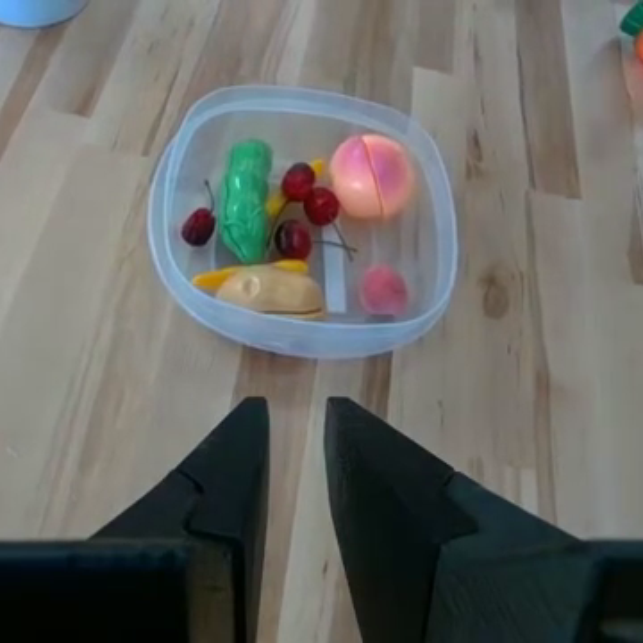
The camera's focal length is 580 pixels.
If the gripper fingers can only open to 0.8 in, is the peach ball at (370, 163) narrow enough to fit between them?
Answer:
No.
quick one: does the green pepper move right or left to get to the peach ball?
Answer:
Right.
